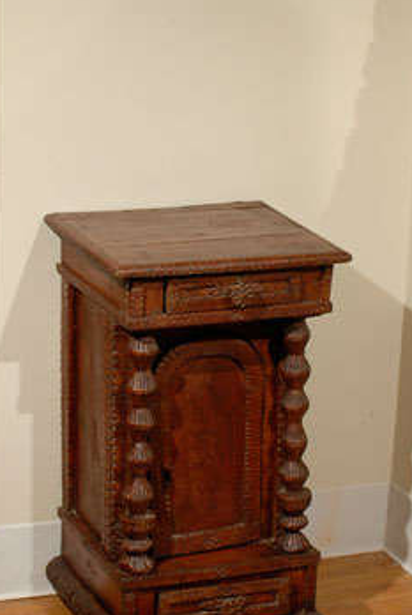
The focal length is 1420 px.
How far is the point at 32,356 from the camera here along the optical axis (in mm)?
2714

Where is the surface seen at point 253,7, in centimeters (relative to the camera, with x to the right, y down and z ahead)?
(9, -57, 267)

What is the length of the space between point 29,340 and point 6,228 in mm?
225

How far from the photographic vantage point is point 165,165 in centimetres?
269

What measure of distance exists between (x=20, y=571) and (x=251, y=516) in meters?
0.52

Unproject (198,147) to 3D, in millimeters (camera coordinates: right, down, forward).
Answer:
(-13, -306, 2708)

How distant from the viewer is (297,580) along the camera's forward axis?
2593 mm

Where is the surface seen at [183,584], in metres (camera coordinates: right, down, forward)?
(-0.04, 0.48, 2.50)

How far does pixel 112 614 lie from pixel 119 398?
41cm

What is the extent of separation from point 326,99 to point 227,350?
23.8 inches

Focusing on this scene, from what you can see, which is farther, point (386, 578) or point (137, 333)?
point (386, 578)

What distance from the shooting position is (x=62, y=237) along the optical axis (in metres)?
2.54

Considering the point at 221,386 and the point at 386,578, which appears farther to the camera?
the point at 386,578

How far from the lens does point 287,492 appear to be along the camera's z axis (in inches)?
99.9

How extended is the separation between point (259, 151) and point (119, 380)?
1.96ft

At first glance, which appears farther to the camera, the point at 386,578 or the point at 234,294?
the point at 386,578

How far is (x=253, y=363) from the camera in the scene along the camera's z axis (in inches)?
98.3

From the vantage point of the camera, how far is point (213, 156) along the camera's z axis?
272 centimetres

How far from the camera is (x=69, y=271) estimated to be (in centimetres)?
257

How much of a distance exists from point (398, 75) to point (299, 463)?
0.82 m

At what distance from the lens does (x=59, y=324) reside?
107 inches
